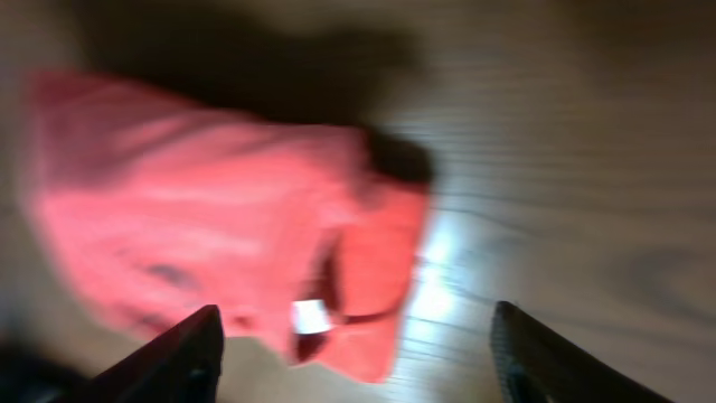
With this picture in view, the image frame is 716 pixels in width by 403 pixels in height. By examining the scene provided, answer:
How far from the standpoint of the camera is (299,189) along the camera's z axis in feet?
0.489

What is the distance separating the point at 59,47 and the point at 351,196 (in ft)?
0.807

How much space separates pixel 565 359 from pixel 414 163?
14.3 cm

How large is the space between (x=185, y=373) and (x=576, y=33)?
0.619 feet

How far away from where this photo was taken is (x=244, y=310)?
190mm

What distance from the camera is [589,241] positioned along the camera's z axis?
185mm

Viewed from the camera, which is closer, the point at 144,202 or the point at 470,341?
the point at 144,202

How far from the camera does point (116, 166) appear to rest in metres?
0.172

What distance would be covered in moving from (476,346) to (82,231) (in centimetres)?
23.7

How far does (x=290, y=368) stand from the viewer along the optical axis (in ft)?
0.953

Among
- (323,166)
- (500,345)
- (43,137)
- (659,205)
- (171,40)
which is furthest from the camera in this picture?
(171,40)

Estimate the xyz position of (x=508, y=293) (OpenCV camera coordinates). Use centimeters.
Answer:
(8.9, 5.4, 20.9)

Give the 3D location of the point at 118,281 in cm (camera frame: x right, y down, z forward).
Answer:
(-13.3, 4.6, 20.3)

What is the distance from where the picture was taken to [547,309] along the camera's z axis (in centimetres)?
20.5

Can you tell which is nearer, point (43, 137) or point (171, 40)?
point (43, 137)

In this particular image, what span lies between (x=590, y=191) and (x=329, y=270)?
136 millimetres

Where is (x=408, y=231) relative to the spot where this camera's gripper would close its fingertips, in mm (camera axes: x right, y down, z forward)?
(28, -19, 90)

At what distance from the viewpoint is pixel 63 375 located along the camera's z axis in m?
0.416

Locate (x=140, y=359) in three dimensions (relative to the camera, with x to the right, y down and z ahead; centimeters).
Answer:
(-3.9, 2.9, 6.5)

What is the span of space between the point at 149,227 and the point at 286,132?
8.9 centimetres

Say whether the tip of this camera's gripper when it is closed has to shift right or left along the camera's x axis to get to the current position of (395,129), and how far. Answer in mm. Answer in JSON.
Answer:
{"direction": "right", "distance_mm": 22}

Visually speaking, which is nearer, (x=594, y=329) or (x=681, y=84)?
(x=681, y=84)

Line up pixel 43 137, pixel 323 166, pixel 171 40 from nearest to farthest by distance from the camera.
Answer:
pixel 323 166, pixel 43 137, pixel 171 40

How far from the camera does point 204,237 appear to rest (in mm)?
174

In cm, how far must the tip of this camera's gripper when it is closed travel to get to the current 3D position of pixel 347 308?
11.1

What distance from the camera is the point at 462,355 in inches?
9.25

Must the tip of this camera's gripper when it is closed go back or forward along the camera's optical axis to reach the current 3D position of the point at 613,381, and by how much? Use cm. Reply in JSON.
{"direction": "back", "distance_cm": 3.7}
